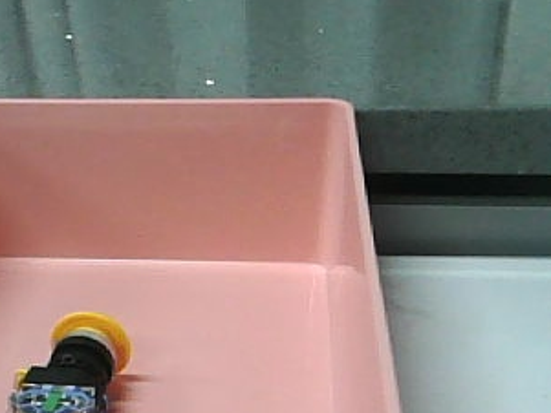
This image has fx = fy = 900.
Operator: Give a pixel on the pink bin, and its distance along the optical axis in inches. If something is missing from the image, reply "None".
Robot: 379,393, 10.8 inches
